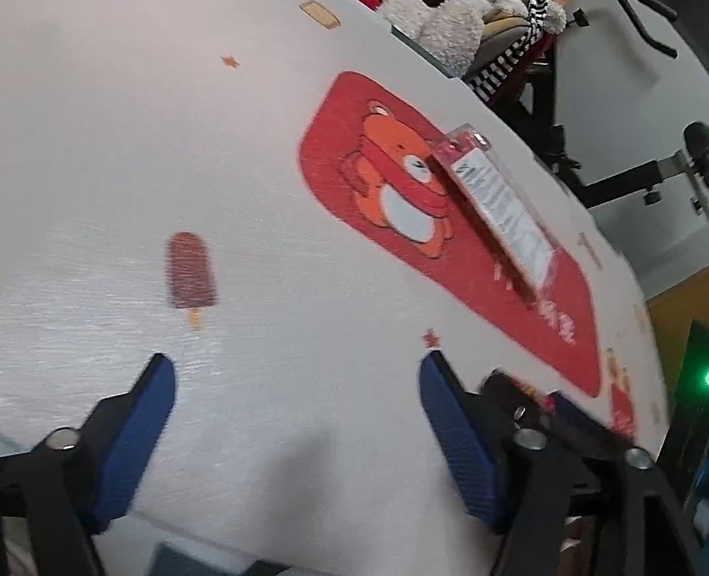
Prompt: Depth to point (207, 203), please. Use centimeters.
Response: It's 18.3 centimeters away.

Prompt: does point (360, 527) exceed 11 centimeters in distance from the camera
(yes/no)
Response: yes

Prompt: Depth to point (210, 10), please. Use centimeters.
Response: It's 24.2 centimeters away.

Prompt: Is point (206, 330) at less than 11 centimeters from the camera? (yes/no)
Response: no

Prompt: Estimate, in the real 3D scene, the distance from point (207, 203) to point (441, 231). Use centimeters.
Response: Looks like 17.1 centimeters.

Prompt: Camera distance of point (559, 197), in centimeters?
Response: Approximately 52.3 centimeters.

